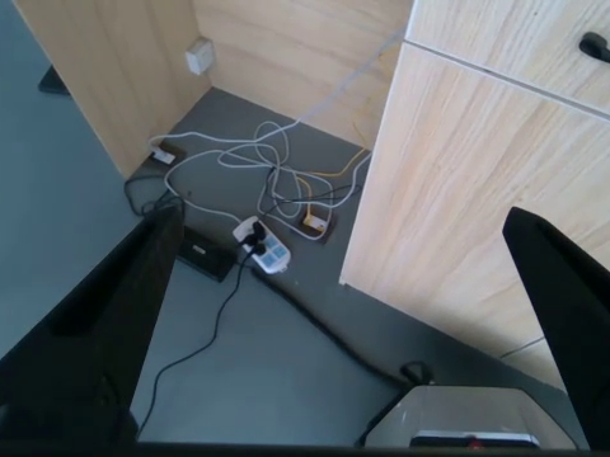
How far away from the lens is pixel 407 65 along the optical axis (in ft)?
1.60

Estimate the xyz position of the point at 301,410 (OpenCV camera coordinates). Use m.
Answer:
(-0.006, 0.411, 0.956)

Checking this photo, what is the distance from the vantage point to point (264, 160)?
1.25 metres

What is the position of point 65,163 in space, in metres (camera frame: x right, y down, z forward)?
(-0.686, -0.187, 1.251)

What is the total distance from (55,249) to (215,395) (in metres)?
0.57

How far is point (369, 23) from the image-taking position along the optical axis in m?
0.95

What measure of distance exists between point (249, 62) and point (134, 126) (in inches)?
14.34

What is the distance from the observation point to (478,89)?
0.47m

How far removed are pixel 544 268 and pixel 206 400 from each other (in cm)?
97.3

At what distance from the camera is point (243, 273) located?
3.620 feet

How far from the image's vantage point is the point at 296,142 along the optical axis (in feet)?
4.19

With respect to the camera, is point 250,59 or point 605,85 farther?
point 250,59

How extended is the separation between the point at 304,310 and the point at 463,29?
0.77m

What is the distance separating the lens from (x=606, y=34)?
0.37 metres

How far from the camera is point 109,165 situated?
4.104ft

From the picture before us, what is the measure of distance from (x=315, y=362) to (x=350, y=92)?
0.70 meters

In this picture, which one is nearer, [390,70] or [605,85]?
[605,85]

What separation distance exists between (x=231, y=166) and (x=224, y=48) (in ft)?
1.10

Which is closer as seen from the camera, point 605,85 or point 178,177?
point 605,85

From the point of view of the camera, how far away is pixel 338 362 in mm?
1008

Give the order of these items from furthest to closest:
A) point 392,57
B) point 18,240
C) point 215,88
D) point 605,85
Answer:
point 215,88 → point 18,240 → point 392,57 → point 605,85

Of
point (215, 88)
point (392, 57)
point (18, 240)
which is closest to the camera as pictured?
point (392, 57)

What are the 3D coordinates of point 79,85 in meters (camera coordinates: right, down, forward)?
(-0.500, -0.317, 0.969)
